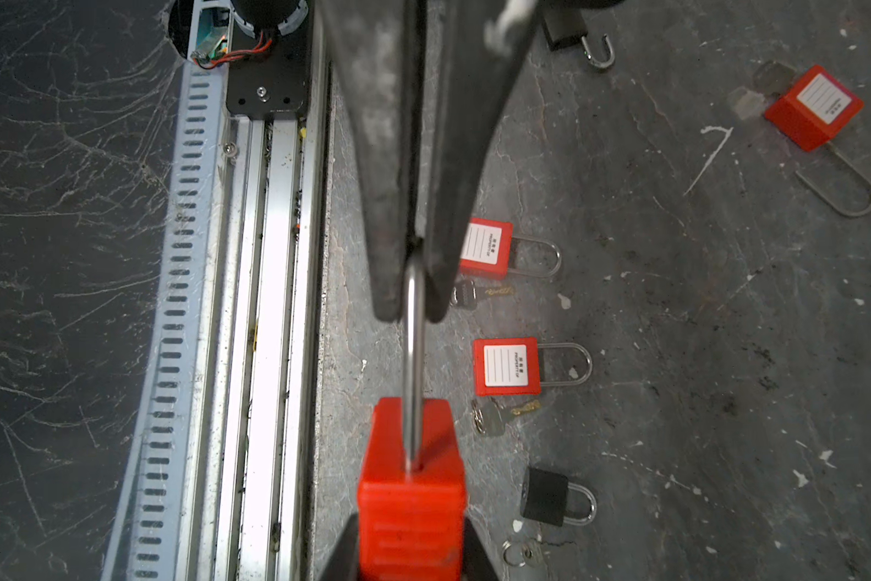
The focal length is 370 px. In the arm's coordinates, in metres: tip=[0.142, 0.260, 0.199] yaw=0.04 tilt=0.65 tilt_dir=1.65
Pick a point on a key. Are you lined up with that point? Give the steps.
Key: pixel (489, 416)
Spot straight below the gripper: (413, 439)
Error right in the picture ~ 0.058 m
Error up in the picture ~ 0.017 m
Picture right, in the arm's axes = (cos(yaw), sin(yaw)) = (cos(0.04), sin(0.04)) = (0.999, 0.040)
Picture up, in the arm's axes = (-sin(yaw), cos(yaw)) = (-0.040, 0.999)
Move = error right * picture right + error up * picture up = 0.058 * (0.999, 0.040) + 0.017 * (-0.040, 0.999) = (0.057, 0.019) m
Target = tip + move = (0.142, 0.260) + (0.057, 0.019) = (0.199, 0.279) m
Distance to move = sqrt(0.057**2 + 0.019**2) = 0.060 m
Lined up (within 0.02 m)? 0.060 >= 0.02, so no
